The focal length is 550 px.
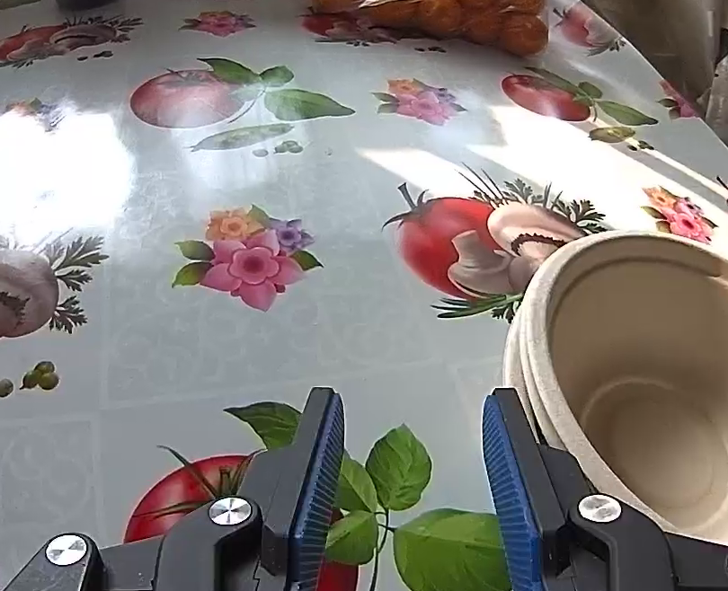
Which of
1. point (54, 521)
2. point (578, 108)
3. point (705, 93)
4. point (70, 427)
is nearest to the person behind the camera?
point (54, 521)

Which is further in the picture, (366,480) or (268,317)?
(268,317)

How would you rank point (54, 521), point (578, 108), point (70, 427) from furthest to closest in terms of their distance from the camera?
point (578, 108) → point (70, 427) → point (54, 521)

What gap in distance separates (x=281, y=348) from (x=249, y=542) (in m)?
0.122

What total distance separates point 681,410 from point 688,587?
0.465 ft

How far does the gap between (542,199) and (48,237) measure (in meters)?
0.245

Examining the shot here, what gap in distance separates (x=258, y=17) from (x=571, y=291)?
1.154 feet

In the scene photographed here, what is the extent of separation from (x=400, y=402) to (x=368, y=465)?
0.027m

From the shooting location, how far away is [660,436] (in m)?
0.175

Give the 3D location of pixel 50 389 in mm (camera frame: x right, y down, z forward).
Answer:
(-111, 34, 171)

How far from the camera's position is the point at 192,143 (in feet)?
0.894

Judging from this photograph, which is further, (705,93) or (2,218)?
(705,93)

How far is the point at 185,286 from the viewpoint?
21.0 centimetres

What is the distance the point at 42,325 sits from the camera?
18.6 cm

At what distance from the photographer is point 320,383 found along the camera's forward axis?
191 millimetres

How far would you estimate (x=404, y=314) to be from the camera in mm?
217

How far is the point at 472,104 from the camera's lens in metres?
0.341

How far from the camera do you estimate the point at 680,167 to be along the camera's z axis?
337 mm

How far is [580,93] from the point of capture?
0.388m

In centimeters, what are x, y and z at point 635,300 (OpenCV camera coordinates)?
(9.8, 0.3, 18.3)

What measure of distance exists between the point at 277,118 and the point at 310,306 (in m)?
0.136

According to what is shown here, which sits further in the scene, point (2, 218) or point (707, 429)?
point (2, 218)

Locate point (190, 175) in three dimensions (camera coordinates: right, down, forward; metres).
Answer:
(-0.085, -0.057, 0.254)
